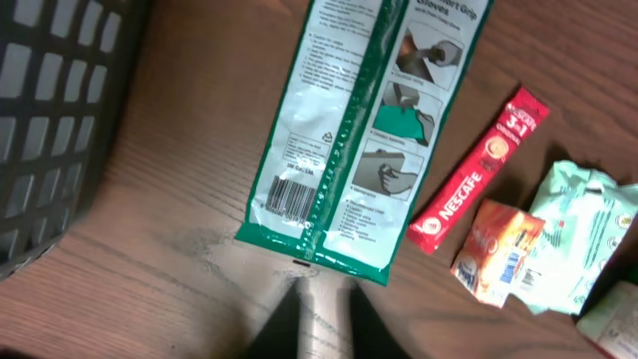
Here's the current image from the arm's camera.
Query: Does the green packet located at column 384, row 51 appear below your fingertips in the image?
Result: No.
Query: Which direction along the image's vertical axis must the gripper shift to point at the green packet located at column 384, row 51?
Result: Up.
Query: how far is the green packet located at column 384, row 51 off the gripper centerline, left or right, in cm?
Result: Right by 4.9 cm.
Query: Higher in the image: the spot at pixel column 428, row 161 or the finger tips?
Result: The spot at pixel column 428, row 161.
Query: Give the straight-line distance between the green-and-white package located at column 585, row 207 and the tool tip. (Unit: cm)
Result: 27.3 cm.
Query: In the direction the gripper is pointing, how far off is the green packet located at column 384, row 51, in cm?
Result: 19.7 cm.
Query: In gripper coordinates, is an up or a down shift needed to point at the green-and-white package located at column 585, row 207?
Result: Down.
